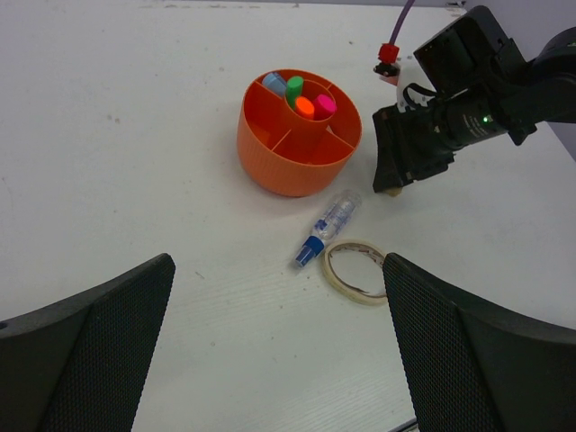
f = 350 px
(1) Left or right of the gripper: the small blue marker seen at (273, 81)?
Solution: left
(2) Tell the distance of the fingers tips to the round orange desk organizer seen at (284, 164). (Unit: centimeters) Leave out the unit.
Solution: 26
(3) What's the forward offset of the small blue marker seen at (273, 81) from the fingertips along the tool axis? (Unit: centimeters) Leave out the unit.
Solution: 32
